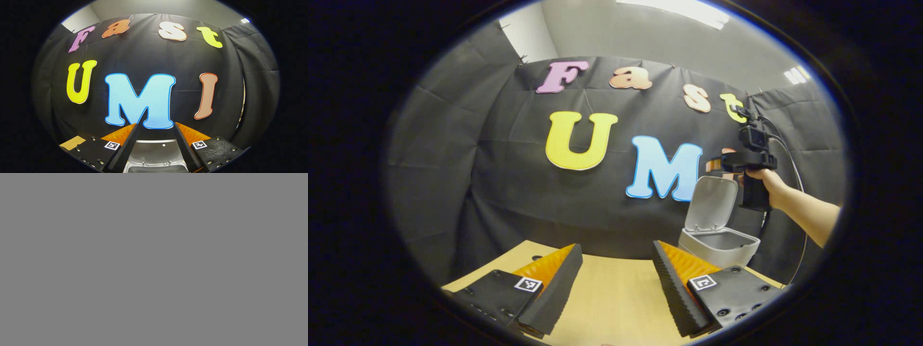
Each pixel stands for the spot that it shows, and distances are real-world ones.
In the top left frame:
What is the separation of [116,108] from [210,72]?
54.4cm

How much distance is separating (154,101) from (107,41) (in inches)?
19.63

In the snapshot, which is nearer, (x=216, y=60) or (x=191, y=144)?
(x=191, y=144)

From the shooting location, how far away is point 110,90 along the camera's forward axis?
0.362 m

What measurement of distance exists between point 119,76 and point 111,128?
32.8 cm

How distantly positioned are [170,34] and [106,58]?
15.92 inches

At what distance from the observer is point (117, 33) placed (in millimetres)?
397

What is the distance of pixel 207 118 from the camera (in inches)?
15.91

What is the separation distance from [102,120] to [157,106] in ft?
1.043

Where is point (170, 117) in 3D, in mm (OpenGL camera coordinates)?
(76, -169, -361)

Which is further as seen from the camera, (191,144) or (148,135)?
(148,135)

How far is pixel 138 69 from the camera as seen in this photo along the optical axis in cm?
37.7

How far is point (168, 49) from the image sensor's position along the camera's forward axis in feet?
1.288

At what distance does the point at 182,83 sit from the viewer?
1.232 ft

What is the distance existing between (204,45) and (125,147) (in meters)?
0.627

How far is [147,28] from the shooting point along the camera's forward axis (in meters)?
0.405

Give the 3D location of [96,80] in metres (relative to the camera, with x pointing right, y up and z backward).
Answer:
(-0.312, 0.037, -0.367)

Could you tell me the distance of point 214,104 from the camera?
0.405 meters

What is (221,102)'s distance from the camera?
1.335 feet

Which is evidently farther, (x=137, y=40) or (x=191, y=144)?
(x=137, y=40)

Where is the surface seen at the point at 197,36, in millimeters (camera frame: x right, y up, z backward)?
(295, 395, -411)
